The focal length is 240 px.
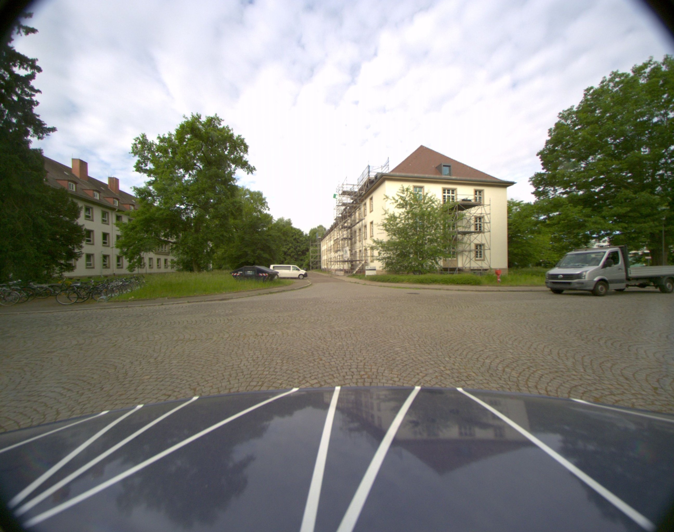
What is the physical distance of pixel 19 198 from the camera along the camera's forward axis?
51.4 feet

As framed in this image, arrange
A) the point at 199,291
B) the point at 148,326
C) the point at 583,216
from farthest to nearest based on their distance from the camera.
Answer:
the point at 583,216 > the point at 199,291 > the point at 148,326

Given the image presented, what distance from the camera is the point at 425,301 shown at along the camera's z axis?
440 inches

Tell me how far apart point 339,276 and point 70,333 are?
31.0m

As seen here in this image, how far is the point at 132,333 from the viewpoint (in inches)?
247

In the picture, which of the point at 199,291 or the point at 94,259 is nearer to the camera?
the point at 199,291

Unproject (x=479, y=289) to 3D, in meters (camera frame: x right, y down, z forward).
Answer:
(9.72, 1.42, 16.33)

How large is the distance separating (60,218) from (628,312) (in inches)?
1415

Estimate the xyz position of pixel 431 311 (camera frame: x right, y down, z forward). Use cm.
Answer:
(336, 156, 855)

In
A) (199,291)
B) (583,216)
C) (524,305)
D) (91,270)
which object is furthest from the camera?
(91,270)

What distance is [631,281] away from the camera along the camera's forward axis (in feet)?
36.7

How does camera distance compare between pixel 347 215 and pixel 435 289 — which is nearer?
pixel 435 289

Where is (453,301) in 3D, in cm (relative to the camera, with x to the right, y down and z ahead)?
(541, 153, 1111)

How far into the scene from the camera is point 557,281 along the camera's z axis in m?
12.2

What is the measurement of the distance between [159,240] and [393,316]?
3551cm

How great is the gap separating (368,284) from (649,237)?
21.8 m

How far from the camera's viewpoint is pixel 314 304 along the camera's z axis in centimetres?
1022

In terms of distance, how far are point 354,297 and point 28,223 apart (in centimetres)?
2271

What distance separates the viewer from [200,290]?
14.4 metres

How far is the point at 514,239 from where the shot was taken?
3896 cm

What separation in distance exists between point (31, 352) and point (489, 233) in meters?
36.7

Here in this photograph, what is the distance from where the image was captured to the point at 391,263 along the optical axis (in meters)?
23.3

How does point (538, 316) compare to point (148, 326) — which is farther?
point (538, 316)
